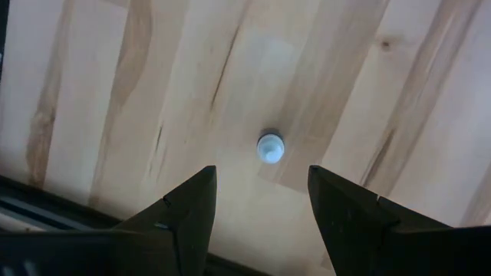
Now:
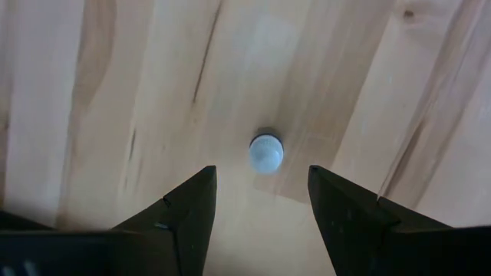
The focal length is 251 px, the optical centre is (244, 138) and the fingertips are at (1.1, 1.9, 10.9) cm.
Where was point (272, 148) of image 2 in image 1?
[275, 145]
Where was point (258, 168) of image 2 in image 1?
[262, 161]
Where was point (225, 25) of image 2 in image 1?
[242, 44]
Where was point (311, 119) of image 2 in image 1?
[307, 122]
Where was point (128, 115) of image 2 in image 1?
[156, 114]
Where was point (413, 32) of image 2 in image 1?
[389, 58]
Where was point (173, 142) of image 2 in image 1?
[192, 137]
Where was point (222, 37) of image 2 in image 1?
[238, 53]
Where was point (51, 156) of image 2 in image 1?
[88, 145]
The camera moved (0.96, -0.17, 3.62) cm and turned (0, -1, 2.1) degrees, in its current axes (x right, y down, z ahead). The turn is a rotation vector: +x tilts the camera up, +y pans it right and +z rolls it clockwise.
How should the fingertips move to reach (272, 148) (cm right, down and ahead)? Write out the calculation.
In image 1: (275, 145)
Lens distortion: small
Corrected for the turn = (275, 145) rotated by (0, 1, -2.1) degrees = (280, 144)
Parallax in x = 280 − 272 = 8 px, too small to triangulate
Estimated depth ≈ 12.0 cm
Right of the camera = (x − centre x) × depth ÷ focal length = (272 − 244) × 12.0 ÷ 251 = 1.3 cm
Down from the camera = (y − centre y) × depth ÷ focal length = (148 − 138) × 12.0 ÷ 251 = 0.5 cm
From the fingertips = (right, down, depth) − fingertips = (1.3, 0.5, 12.0) − (1.1, 1.9, 10.9) = (0.2, -1.4, 1.1) cm
Is that point where the fingertips would close? maybe
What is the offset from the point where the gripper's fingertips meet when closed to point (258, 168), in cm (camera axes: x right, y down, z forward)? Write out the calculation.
In image 1: (262, 161)
Lens distortion: small
Corrected for the turn = (262, 161) rotated by (0, 1, -2.1) degrees = (267, 160)
Parallax in x = 267 − 258 = 9 px, too small to triangulate
Estimated depth ≈ 11.8 cm
Right of the camera = (x − centre x) × depth ÷ focal length = (258 − 244) × 11.8 ÷ 251 = 0.7 cm
Down from the camera = (y − centre y) × depth ÷ focal length = (168 − 138) × 11.8 ÷ 251 = 1.4 cm
From the fingertips = (right, down, depth) − fingertips = (0.7, 1.4, 11.8) − (1.1, 1.9, 10.9) = (-0.4, -0.5, 0.9) cm
Is that point where the fingertips would close? maybe
